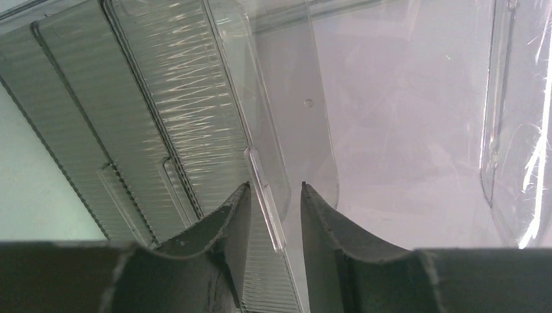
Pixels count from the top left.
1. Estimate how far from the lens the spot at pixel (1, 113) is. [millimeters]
About 177 millimeters.
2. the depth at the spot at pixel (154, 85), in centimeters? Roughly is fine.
About 14 centimeters.
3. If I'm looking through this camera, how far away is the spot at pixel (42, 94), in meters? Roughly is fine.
About 0.17 meters.
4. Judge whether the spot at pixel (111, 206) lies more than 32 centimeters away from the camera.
No.
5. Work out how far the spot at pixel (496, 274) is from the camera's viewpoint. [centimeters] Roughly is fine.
About 3 centimeters.
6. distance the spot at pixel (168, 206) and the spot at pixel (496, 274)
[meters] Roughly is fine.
About 0.18 meters.
